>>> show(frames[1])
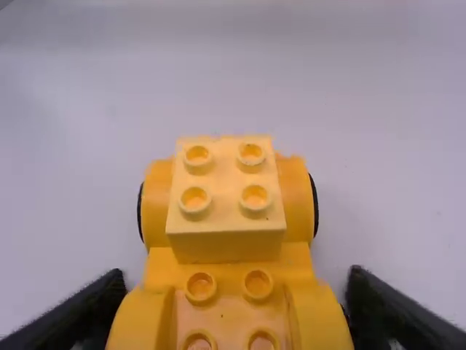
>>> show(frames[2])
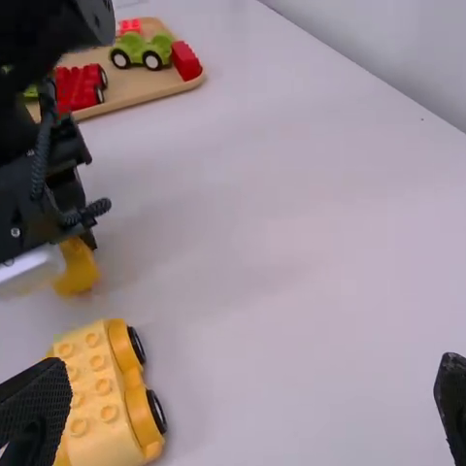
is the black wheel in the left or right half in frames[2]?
left

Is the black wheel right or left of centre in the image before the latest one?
right

